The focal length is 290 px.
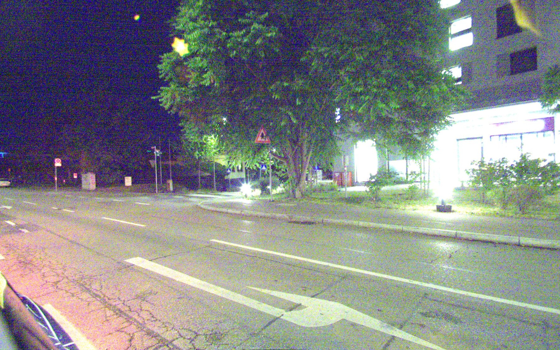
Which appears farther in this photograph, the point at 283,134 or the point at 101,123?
the point at 101,123

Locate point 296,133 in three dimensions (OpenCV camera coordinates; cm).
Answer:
(90, -170, 1244)

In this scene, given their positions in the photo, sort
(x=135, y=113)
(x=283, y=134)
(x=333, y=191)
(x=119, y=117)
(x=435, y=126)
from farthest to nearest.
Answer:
1. (x=135, y=113)
2. (x=119, y=117)
3. (x=333, y=191)
4. (x=435, y=126)
5. (x=283, y=134)

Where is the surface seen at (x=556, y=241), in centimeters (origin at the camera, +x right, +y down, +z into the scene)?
(508, 119, 526)

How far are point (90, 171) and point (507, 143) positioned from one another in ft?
112

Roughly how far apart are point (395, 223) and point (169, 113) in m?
8.95

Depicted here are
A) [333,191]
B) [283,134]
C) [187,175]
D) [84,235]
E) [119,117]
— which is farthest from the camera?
[187,175]

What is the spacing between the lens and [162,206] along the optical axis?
13973 mm

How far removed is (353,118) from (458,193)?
5726 mm

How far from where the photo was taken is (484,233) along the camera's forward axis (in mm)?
6001

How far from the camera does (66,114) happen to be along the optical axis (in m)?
38.6

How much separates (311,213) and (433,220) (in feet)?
11.4

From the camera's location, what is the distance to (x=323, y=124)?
33.9ft

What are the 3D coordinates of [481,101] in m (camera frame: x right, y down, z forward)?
(12.47, -4.29, 17.59)

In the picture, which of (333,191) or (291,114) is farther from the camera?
(333,191)

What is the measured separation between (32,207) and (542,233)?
64.0 ft

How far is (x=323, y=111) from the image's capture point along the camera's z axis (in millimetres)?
10401

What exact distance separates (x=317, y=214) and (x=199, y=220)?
373cm

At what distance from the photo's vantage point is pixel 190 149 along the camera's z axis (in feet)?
103

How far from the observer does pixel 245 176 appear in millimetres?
50885

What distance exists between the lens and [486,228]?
6338 millimetres

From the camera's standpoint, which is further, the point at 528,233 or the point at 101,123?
the point at 101,123

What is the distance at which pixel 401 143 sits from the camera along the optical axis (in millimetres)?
10602
